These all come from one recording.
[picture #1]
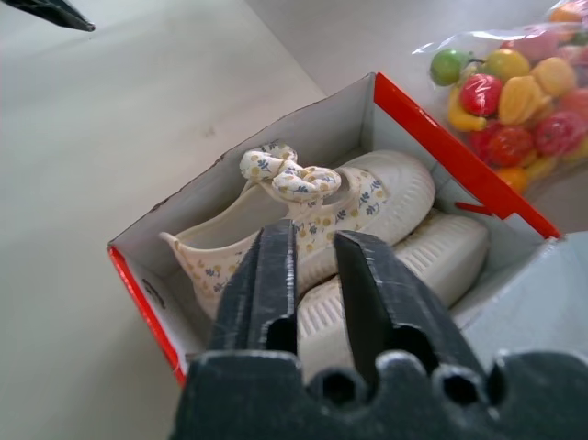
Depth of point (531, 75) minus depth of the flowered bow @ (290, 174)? ~5.7 centimetres
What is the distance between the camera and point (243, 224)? ~22.4 centimetres
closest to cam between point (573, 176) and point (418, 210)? Point (418, 210)
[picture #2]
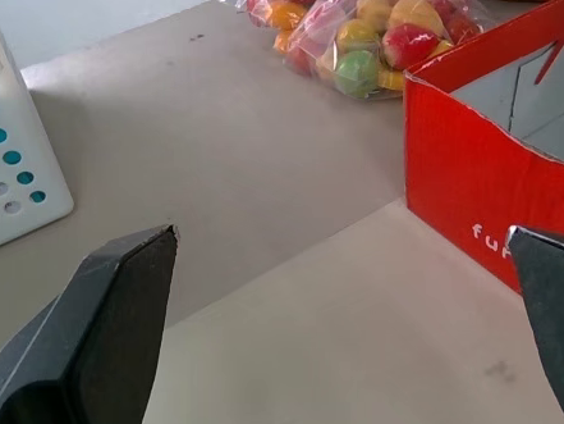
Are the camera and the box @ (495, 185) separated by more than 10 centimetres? Yes
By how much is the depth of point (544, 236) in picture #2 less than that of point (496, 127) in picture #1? 18.0 centimetres
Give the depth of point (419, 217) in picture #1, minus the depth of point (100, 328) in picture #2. 15.9 centimetres
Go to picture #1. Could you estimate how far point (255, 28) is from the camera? ~37.4 centimetres
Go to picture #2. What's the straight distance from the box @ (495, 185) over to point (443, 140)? ~3.1 centimetres
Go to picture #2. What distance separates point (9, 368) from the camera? ~6.3 centimetres
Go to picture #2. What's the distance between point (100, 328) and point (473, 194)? ~18.4 centimetres
